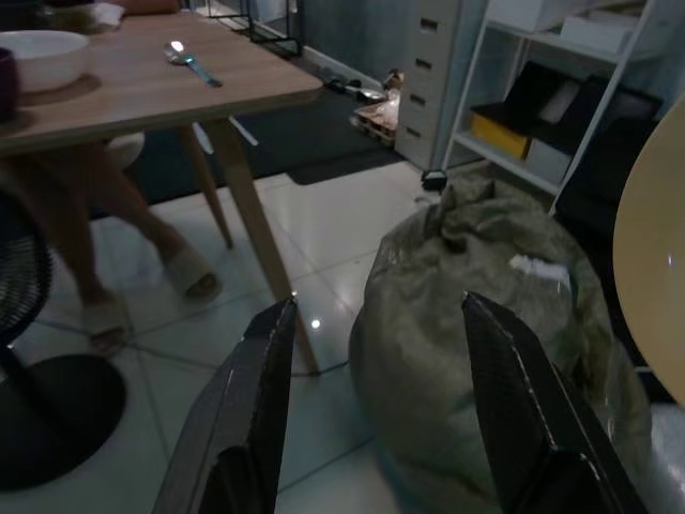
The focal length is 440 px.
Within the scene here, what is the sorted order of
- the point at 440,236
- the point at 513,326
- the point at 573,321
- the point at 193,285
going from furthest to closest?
the point at 193,285 → the point at 440,236 → the point at 573,321 → the point at 513,326

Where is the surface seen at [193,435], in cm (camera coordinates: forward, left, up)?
(7.0, 2.4, -2.8)

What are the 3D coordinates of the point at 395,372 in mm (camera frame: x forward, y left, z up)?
(705, -83, -185)

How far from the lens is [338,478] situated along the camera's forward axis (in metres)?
0.91

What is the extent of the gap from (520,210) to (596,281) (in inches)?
6.92

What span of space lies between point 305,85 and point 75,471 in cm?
91.5

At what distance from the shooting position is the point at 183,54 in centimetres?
72.0

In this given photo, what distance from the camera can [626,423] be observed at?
2.112ft

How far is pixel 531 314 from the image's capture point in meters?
0.66

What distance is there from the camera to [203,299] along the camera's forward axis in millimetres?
1125

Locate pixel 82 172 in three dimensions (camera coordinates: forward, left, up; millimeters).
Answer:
(975, 584, 189)

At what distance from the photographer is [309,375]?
3.608 ft

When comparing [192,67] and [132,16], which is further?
[132,16]

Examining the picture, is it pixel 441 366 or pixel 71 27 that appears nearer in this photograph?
pixel 441 366

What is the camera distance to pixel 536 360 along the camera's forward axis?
8.0 cm

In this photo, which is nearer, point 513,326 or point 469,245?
point 513,326

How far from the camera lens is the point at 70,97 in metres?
0.60

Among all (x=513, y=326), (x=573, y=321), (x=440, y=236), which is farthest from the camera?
(x=440, y=236)

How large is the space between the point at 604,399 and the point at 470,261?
0.28 meters

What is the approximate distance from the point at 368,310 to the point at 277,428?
0.73 m

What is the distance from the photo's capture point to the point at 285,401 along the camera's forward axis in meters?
0.09

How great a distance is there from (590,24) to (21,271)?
64.41 inches

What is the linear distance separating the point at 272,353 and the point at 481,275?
67.7cm
